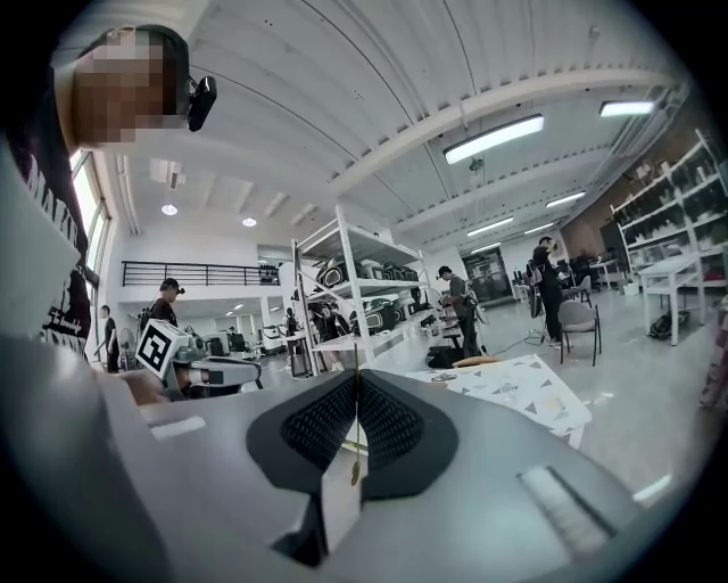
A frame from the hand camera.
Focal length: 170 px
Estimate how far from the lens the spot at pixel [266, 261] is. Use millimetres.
about 7394 millimetres
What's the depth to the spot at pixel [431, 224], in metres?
about 3.882 metres
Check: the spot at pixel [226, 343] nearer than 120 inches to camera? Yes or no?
yes
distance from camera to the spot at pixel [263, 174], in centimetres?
about 138.4 centimetres
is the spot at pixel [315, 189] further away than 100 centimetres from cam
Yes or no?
yes
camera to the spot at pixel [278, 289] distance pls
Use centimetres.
about 715.9 centimetres
